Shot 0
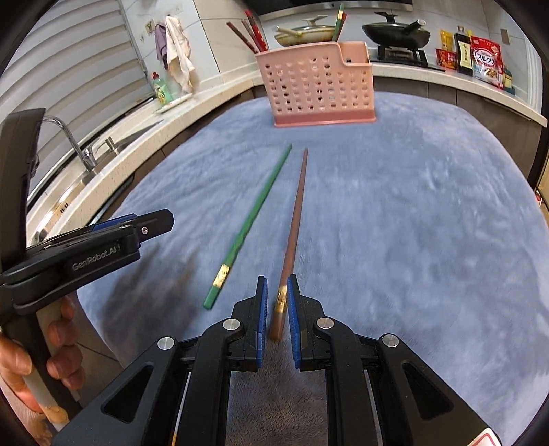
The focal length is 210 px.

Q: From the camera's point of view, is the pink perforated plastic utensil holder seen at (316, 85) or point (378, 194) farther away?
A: The pink perforated plastic utensil holder seen at (316, 85)
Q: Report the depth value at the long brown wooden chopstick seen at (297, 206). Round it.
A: 0.21 meters
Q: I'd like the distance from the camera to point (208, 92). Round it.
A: 0.68 meters
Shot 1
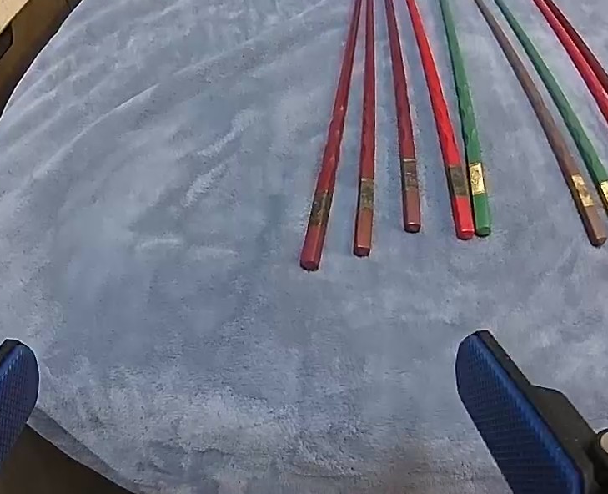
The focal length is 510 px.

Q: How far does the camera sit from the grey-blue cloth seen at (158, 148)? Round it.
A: 0.28 meters
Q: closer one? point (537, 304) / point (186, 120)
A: Point (537, 304)
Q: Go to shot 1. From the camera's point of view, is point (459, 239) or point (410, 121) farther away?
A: Point (410, 121)
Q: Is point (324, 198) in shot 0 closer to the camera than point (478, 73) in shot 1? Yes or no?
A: Yes
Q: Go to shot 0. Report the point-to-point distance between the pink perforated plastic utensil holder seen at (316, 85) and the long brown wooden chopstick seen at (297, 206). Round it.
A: 0.22 meters
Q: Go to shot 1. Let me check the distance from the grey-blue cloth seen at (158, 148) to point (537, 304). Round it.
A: 0.21 meters
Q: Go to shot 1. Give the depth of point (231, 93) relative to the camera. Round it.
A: 0.30 meters
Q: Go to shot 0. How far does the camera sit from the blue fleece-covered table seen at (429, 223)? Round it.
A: 0.16 meters
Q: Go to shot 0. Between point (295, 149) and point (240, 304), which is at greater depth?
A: Point (295, 149)
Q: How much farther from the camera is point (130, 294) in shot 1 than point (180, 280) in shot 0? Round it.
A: 0.05 meters
